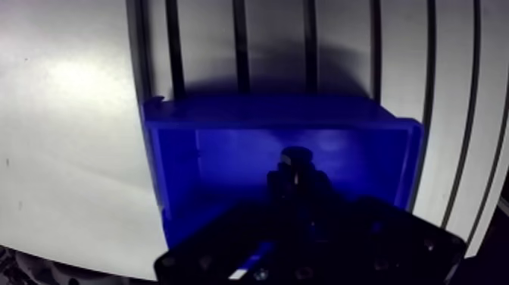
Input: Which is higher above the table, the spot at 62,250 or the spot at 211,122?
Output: The spot at 211,122
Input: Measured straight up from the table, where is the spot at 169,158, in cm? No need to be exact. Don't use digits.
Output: Two centimetres
